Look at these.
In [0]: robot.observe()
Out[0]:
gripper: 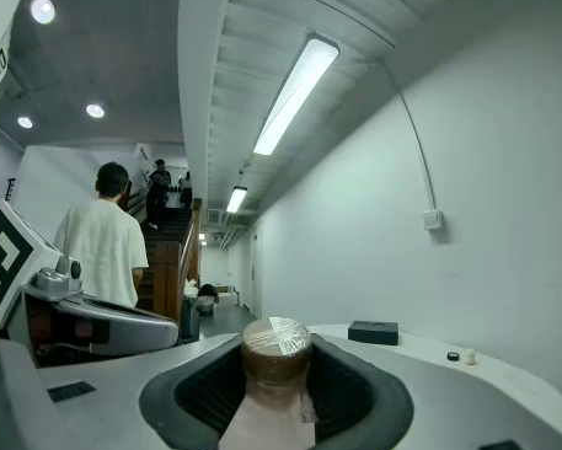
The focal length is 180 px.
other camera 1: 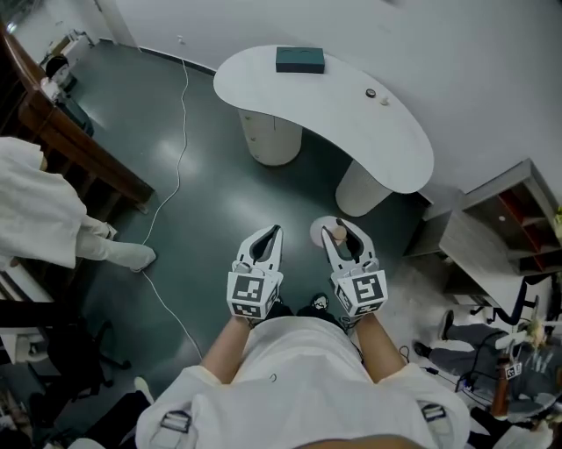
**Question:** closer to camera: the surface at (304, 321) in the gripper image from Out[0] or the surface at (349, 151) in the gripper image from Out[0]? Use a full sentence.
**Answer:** Comparing the surface at (304, 321) in the gripper image from Out[0] and the surface at (349, 151) in the gripper image from Out[0], the smaller distance from the camera belongs to the surface at (349, 151) in the gripper image from Out[0].

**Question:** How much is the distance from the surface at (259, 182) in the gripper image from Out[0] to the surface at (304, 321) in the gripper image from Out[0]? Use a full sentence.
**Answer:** As the crow flies, the surface at (259, 182) in the gripper image from Out[0] to the surface at (304, 321) in the gripper image from Out[0] is 7.6ft.

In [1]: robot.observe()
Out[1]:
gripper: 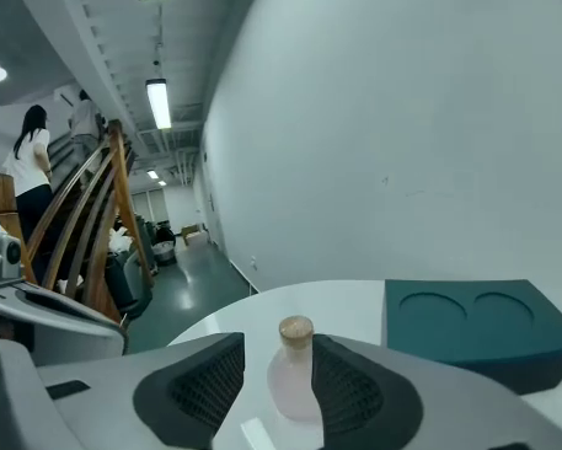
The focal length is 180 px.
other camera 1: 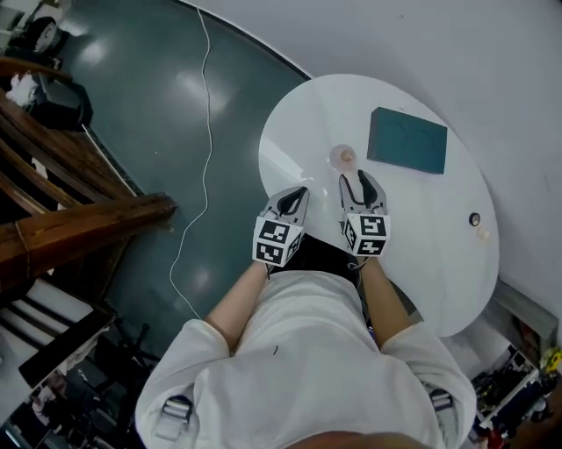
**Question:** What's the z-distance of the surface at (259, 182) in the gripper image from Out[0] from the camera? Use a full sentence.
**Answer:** In camera coordinates, the surface at (259, 182) in the gripper image from Out[0] has a depth of 10.5ft.

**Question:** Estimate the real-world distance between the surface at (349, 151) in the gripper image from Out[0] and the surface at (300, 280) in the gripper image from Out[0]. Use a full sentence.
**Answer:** The surface at (300, 280) in the gripper image from Out[0] lies at a distance from the surface at (349, 151) in the gripper image from Out[0] of about 4.6ft.

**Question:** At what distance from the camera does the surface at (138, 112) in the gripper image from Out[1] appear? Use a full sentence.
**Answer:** The picture puts the surface at (138, 112) in the gripper image from Out[1] at a depth of 7.1ft.

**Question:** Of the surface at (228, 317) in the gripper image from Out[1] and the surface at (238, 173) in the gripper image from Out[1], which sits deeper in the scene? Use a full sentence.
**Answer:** Of the surface at (228, 317) in the gripper image from Out[1] and the surface at (238, 173) in the gripper image from Out[1], the one with the larger depth is the surface at (238, 173) in the gripper image from Out[1].

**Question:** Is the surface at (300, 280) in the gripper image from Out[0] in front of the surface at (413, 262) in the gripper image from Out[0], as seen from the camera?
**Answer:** nope

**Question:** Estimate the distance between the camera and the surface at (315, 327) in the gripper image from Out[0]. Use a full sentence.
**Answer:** In camera coordinates, the surface at (315, 327) in the gripper image from Out[0] has a depth of 3.5ft.

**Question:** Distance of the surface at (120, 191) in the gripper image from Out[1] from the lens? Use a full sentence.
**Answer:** The camera depth at the surface at (120, 191) in the gripper image from Out[1] is 6.2ft.

